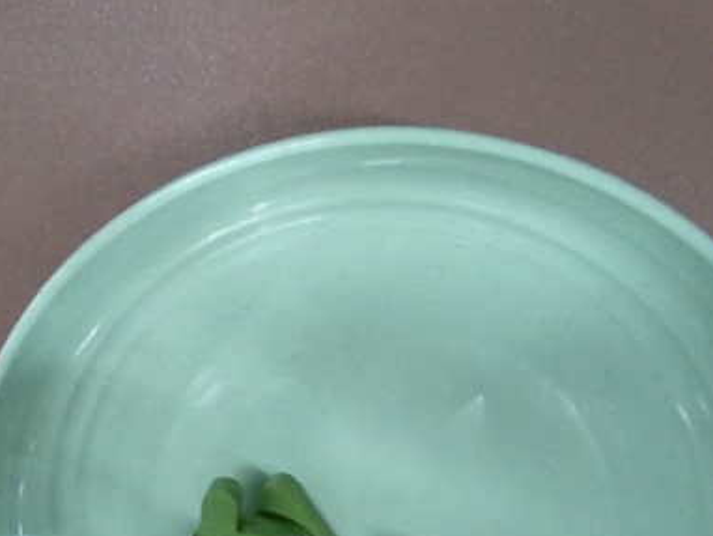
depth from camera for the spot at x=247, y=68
Approximately 174 mm
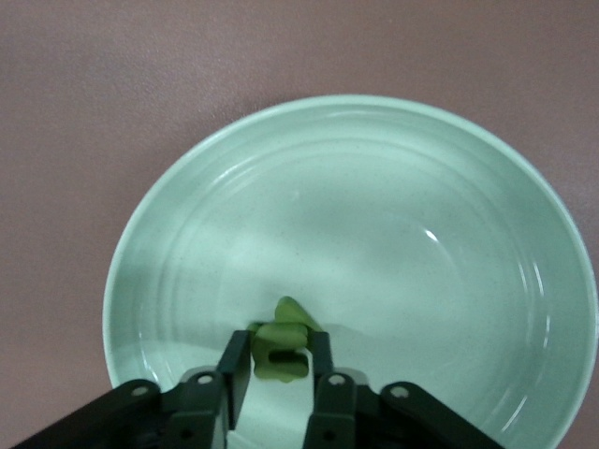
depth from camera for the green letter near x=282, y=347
Approximately 152 mm
